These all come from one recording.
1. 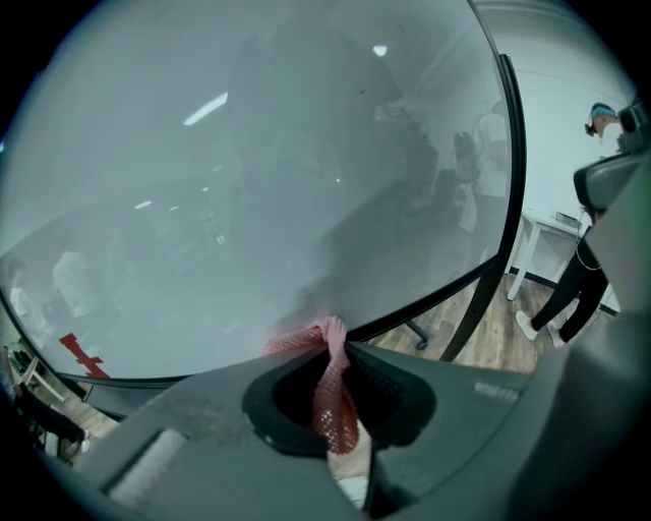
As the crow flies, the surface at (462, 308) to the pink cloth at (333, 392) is 1418 millimetres.
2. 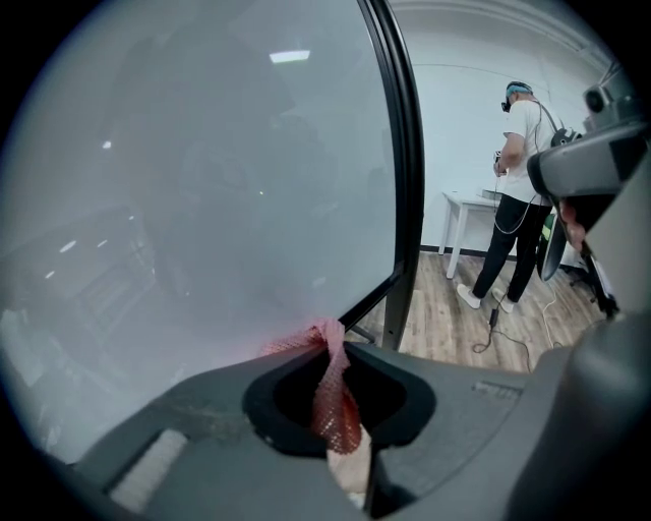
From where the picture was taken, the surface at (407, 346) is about 850 millimetres away.
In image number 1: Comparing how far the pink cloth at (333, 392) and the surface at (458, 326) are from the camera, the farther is the surface at (458, 326).
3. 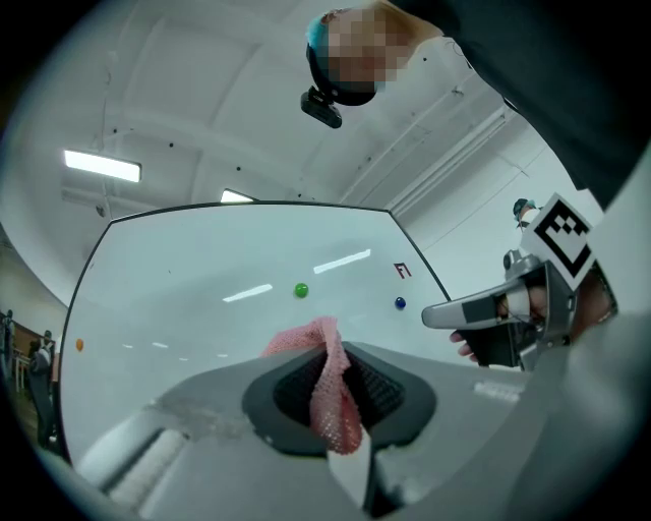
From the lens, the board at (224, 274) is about 288 millimetres away.
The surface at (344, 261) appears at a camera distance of 390 millimetres.
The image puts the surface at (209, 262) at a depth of 293 millimetres.
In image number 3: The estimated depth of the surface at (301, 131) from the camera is 1667 millimetres.
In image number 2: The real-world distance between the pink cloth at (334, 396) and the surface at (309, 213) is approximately 123 millimetres.
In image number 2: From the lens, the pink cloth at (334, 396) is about 85 millimetres away.
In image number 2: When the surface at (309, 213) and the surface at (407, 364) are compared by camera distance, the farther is the surface at (309, 213).
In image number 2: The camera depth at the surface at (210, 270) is 65 millimetres.
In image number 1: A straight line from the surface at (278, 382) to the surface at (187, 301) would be 90 millimetres long.
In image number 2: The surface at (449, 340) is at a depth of 805 millimetres.
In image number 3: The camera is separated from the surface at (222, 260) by 306 millimetres.
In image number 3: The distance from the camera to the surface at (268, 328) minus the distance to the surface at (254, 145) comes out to -1409 millimetres.
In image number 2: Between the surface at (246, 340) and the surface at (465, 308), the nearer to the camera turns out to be the surface at (246, 340).
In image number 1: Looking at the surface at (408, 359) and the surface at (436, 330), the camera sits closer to the surface at (408, 359).
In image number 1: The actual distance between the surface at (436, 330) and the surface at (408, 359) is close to 1181 millimetres.
